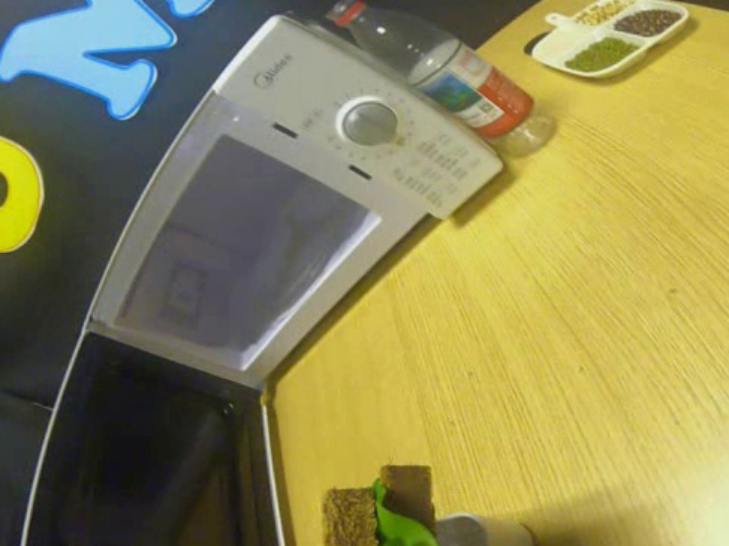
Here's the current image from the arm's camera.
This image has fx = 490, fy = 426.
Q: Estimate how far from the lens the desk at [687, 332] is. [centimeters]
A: That's 21.8 centimeters.
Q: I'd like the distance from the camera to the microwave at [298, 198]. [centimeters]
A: Approximately 46.4 centimeters.
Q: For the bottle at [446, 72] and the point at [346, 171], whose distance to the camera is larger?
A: The point at [346, 171] is further away.
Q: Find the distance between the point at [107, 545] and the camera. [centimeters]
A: It's roughly 27.2 centimeters from the lens.
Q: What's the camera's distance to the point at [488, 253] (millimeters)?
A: 387 millimeters from the camera.
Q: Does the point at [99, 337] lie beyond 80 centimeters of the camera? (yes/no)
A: no
